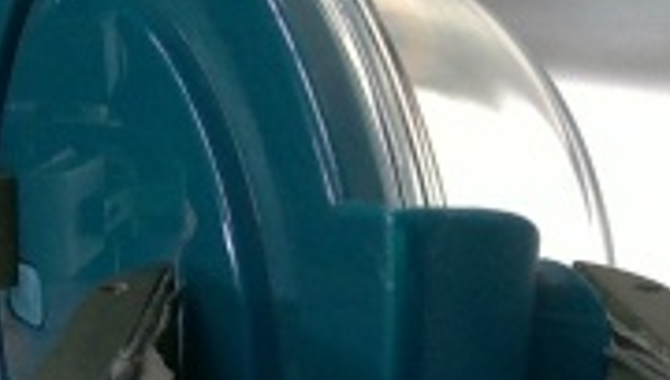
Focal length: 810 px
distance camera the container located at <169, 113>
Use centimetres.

10.3 centimetres

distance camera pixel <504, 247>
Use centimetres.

7.6 centimetres

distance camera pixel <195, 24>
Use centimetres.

9.8 centimetres

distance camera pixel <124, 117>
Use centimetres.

11.9 centimetres

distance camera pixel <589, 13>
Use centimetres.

28.4 centimetres

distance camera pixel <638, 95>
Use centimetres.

25.5 centimetres

